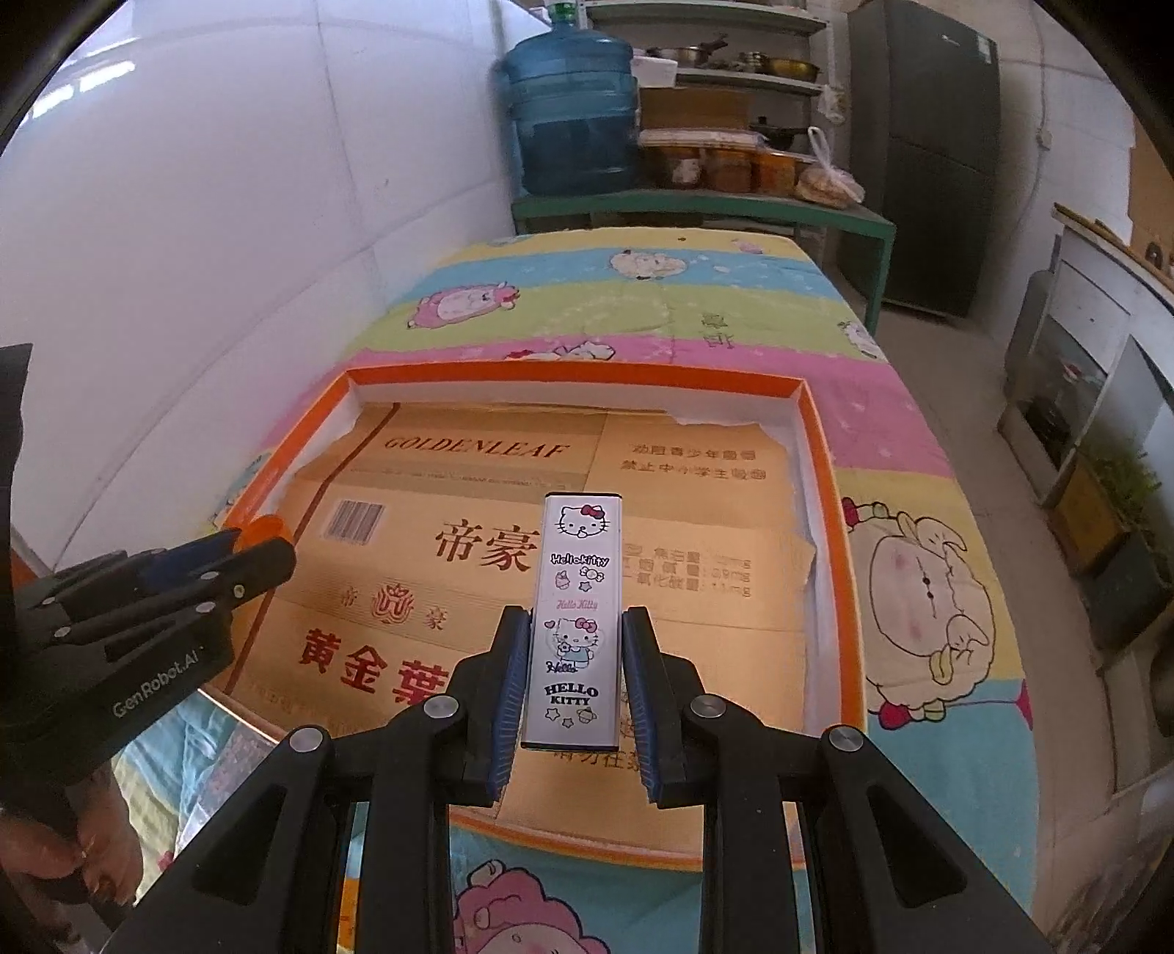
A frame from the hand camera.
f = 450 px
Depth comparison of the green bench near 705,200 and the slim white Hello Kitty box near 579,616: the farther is the green bench.
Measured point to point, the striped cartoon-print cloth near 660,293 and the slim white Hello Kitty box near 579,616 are 14 inches apart.
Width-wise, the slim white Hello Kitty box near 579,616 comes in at 1 inch.
